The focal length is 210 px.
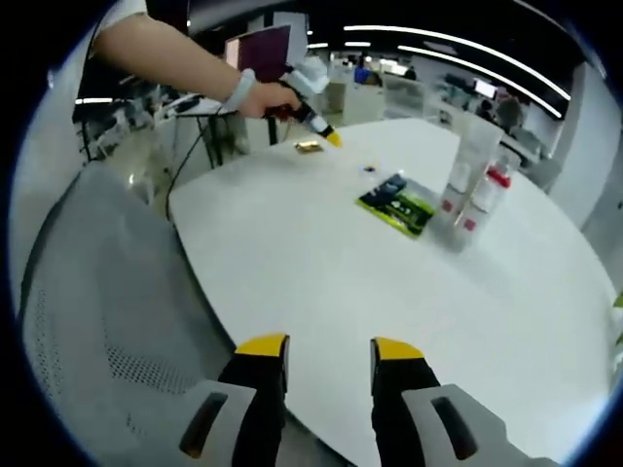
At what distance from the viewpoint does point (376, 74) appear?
199.8cm

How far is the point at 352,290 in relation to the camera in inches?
8.85

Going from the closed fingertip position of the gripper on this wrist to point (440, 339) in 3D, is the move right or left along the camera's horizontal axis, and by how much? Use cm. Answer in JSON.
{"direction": "right", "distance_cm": 11.6}

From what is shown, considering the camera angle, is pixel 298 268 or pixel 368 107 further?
pixel 368 107

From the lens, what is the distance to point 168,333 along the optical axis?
0.17 metres

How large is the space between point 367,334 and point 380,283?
0.209 feet

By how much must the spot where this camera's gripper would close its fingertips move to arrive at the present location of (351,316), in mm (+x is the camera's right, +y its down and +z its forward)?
(17, 21, 76)

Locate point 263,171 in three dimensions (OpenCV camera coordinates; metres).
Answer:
(-0.125, -0.147, 0.391)

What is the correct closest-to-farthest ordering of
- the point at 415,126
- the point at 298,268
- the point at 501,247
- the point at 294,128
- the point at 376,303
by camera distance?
the point at 376,303, the point at 298,268, the point at 501,247, the point at 415,126, the point at 294,128

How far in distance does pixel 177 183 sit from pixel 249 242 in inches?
66.42

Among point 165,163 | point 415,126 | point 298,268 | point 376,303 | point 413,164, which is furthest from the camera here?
point 165,163

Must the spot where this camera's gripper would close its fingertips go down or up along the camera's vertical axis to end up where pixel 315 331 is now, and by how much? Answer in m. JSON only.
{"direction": "down", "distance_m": 0.032}

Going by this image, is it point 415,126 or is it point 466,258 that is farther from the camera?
point 415,126

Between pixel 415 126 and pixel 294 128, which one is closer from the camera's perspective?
pixel 415 126

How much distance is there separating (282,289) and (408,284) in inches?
5.79

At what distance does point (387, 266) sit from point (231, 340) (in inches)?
7.90

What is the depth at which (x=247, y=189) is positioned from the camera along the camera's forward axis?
348 mm

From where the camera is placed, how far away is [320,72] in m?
0.26

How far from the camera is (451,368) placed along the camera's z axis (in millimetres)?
159

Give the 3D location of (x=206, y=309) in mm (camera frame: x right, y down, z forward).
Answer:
(-139, 78, 206)

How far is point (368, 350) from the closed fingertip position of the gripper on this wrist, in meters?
0.08

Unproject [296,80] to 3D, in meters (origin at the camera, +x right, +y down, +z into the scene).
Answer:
(-0.047, -0.272, 0.261)

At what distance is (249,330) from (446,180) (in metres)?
0.49

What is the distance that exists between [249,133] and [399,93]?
4.754ft

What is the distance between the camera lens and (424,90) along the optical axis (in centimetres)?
123.5

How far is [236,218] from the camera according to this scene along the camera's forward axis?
0.30m

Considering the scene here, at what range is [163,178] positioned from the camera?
1.60m
